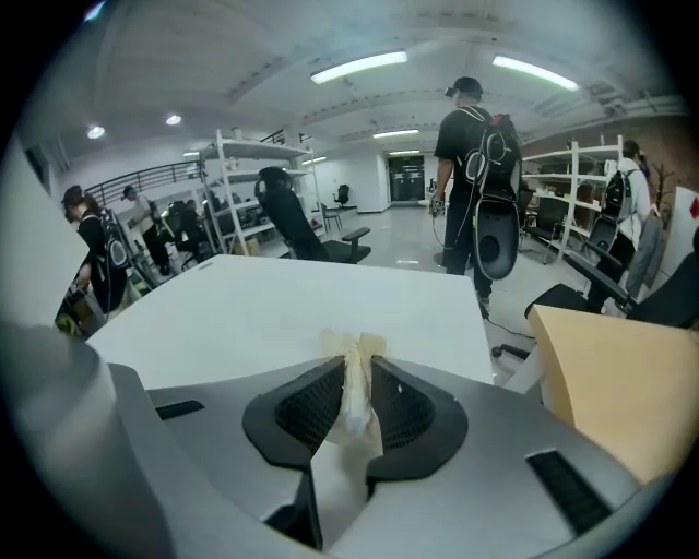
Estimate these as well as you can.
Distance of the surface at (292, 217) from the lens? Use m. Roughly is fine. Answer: 0.82 meters
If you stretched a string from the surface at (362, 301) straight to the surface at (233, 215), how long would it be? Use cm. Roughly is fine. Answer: 225 centimeters
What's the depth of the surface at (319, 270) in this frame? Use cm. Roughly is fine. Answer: 30 centimeters
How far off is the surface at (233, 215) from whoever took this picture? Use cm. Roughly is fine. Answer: 167 centimeters
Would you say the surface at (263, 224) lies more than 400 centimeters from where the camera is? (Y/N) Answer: N
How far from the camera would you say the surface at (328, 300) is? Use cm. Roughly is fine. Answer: 21 centimeters
